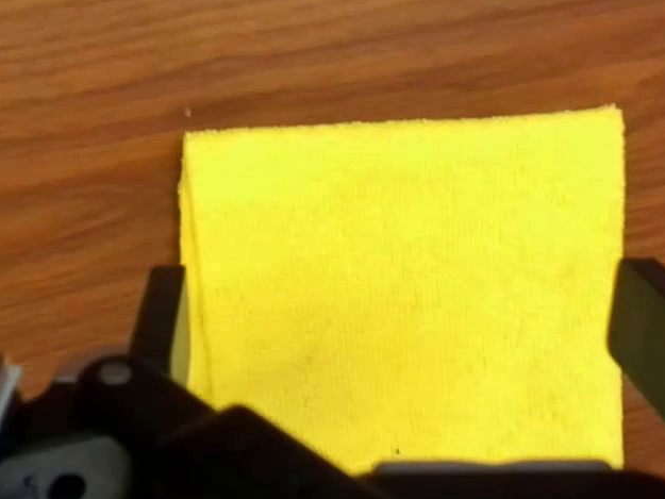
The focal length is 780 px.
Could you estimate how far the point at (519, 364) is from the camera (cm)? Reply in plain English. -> The range from the camera to the point at (519, 364) is 32.0 cm.
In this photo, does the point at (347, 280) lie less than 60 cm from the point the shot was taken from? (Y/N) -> Y.
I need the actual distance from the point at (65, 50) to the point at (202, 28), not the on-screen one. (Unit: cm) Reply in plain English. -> Measured point to point, the point at (65, 50) and the point at (202, 28) are 4.7 cm apart.
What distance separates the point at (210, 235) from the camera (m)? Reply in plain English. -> The z-distance from the camera to the point at (210, 235) is 0.278 m.
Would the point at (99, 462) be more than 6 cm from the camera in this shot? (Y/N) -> Y.
